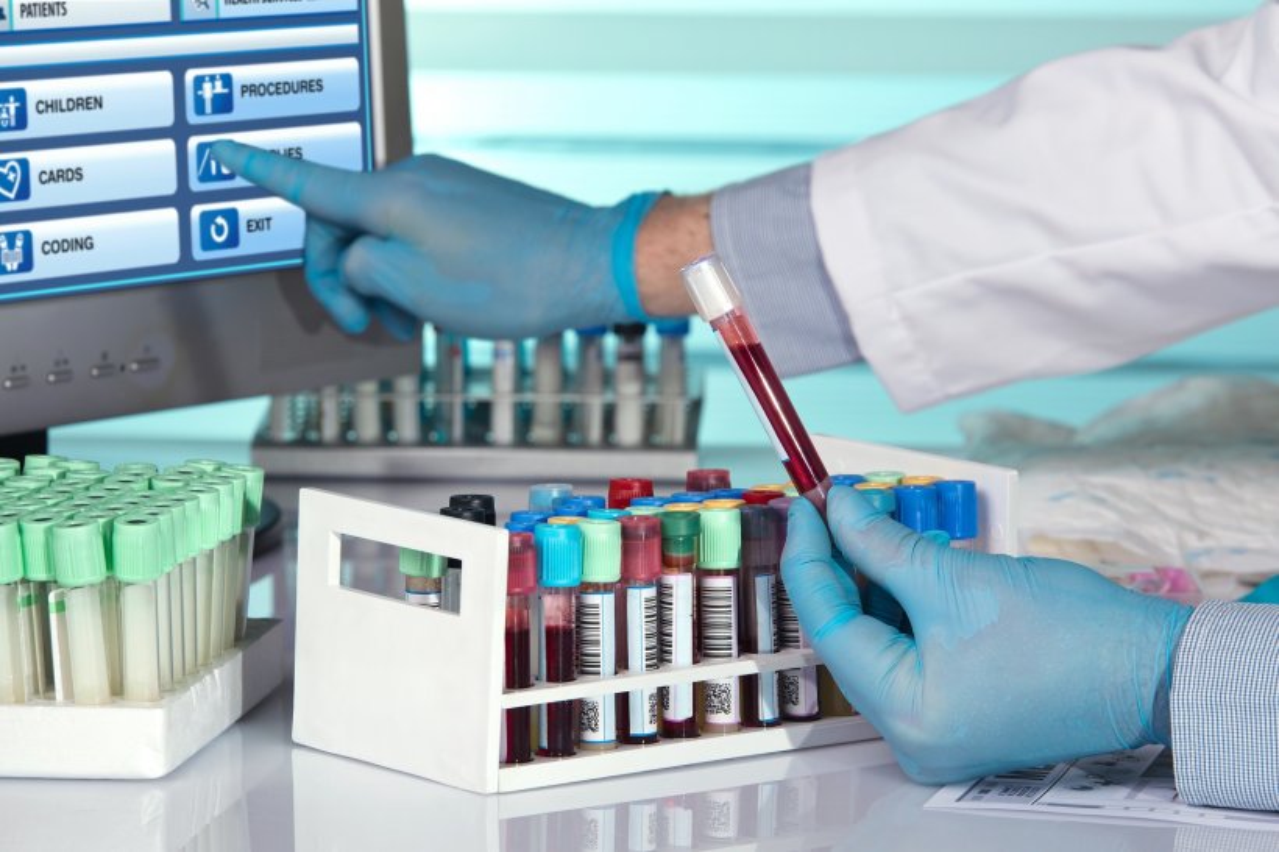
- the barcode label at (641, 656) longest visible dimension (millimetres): 52
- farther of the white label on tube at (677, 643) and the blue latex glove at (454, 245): blue latex glove
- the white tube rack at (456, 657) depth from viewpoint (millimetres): 849
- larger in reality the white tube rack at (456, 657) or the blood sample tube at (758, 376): white tube rack
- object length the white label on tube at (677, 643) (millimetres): 51
